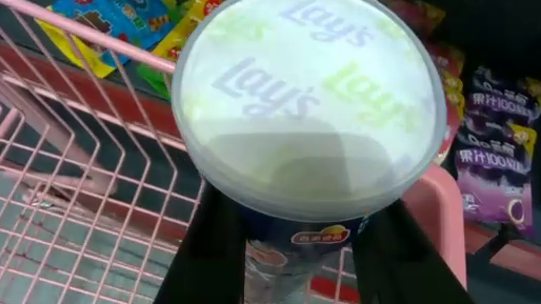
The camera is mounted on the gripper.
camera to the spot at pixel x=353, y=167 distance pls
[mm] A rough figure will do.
70 mm

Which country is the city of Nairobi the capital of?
Kenya

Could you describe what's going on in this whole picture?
A dark gripper holds a tube-shaped container with a pale lid printed with the Lay's name, seen from above. Behind it is a pink wire basket or cart, and colorful snack packets sit along dark shelving at the top and right. A grayish floor shows at the lower left.

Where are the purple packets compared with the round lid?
To the right of the lid

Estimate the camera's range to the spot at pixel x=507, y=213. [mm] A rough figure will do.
412 mm

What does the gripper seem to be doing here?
It seems to be moving a container of snacks between a store shelf and a pink shopping cart.

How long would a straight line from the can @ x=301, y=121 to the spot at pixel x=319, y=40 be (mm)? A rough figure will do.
23 mm

